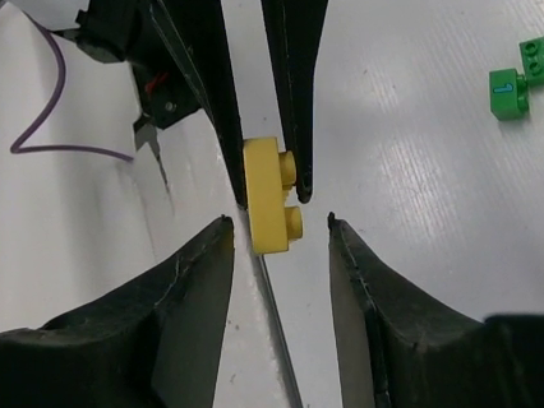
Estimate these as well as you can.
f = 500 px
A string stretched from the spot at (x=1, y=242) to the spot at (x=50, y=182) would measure 14 cm.
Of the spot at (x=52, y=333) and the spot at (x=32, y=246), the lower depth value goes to the spot at (x=52, y=333).
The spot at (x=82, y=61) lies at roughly 73 cm from the camera.
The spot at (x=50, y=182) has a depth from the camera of 74 cm.
